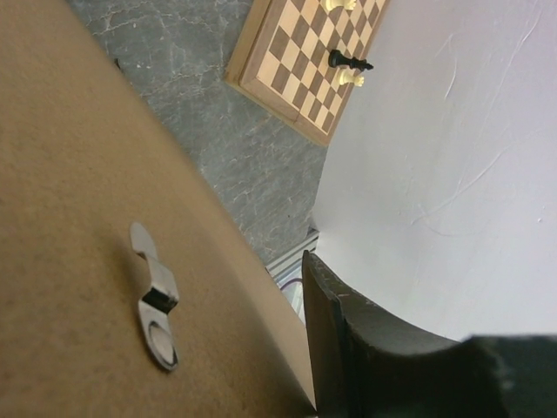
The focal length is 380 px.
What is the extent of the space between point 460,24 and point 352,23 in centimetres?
18.2

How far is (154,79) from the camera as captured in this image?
34.6 cm

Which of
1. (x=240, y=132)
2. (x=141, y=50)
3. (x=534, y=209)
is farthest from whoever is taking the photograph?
(x=534, y=209)

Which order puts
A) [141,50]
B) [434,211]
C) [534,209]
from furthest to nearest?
[434,211] → [534,209] → [141,50]

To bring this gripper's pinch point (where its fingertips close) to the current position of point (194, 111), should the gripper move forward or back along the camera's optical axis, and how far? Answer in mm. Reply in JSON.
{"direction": "forward", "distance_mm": 256}

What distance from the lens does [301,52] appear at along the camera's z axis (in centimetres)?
48.1

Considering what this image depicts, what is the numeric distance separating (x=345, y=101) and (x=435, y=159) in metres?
0.193

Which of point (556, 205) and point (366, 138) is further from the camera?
point (366, 138)

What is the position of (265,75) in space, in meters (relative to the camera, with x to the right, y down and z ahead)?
(-0.015, -0.156, 0.441)

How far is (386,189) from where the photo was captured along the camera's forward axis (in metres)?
0.745

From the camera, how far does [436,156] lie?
2.216ft

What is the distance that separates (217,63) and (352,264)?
0.565 metres

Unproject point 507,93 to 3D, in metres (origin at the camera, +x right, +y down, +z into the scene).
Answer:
(0.353, -0.178, 0.590)

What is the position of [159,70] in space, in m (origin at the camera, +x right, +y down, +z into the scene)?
(-0.111, -0.129, 0.348)

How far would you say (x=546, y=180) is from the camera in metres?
0.594

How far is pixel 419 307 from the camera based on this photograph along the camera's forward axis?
77.7 centimetres

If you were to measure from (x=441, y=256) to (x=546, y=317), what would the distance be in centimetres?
18.9

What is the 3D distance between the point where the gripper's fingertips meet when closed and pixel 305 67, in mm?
412

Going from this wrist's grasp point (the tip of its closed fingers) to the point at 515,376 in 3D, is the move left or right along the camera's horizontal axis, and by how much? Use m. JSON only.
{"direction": "right", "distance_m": 0.027}

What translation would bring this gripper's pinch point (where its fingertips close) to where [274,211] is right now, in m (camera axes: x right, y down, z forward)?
(0.000, -0.015, 0.500)

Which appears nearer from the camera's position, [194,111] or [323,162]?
[194,111]

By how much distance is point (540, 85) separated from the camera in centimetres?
56.5

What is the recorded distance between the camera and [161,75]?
351 mm

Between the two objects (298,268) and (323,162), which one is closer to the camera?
(323,162)

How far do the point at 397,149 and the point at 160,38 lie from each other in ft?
1.639

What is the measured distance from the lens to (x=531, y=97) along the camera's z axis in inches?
22.68

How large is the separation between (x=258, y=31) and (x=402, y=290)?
59.5 centimetres
